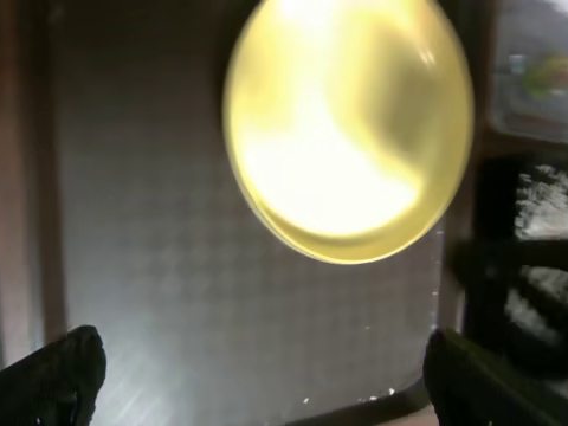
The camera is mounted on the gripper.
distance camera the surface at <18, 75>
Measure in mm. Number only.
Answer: 175
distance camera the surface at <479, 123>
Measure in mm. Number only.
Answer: 319
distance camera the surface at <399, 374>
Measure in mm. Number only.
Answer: 315
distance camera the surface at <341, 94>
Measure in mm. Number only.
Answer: 256
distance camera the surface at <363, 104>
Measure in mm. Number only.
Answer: 264
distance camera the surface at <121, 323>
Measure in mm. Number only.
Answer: 212
